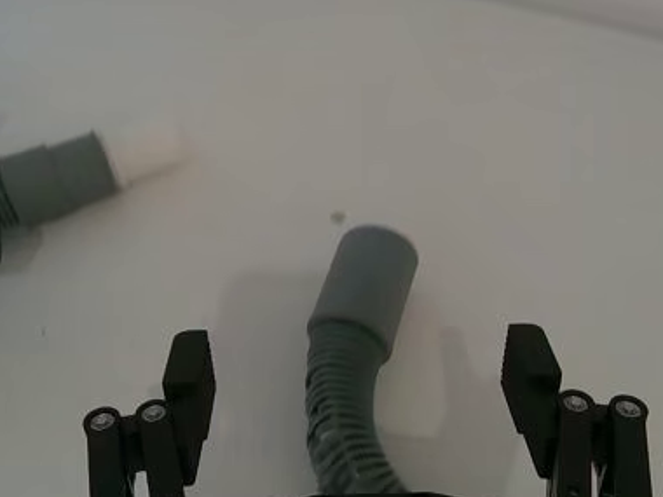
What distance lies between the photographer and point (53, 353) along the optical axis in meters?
0.21

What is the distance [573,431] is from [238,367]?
101 mm

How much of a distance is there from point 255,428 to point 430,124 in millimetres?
135

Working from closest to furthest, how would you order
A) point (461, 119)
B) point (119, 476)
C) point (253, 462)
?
point (119, 476), point (253, 462), point (461, 119)

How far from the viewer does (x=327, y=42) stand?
299 mm

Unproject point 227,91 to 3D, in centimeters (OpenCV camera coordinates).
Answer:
(-4.2, -6.4, 28.1)

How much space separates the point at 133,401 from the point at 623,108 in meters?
0.21

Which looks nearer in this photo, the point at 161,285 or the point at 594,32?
the point at 161,285

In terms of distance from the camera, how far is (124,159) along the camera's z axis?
250mm

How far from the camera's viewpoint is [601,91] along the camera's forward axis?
27.3 centimetres

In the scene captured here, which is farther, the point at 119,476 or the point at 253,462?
the point at 253,462

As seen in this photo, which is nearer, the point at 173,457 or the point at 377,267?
the point at 173,457

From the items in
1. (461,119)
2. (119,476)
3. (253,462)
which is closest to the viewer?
(119,476)

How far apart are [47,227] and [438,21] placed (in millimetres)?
186

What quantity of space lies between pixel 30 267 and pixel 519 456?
0.17m

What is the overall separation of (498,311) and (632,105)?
0.369 feet

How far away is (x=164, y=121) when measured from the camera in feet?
0.89

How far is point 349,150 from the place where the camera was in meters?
0.26

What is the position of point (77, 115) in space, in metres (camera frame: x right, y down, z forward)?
(-0.102, -0.053, 0.276)

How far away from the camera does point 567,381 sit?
201mm

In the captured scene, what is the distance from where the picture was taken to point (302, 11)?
317 millimetres

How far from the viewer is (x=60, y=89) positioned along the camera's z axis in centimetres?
28.5

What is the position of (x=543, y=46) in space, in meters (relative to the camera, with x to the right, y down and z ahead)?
(0.090, -0.086, 0.292)
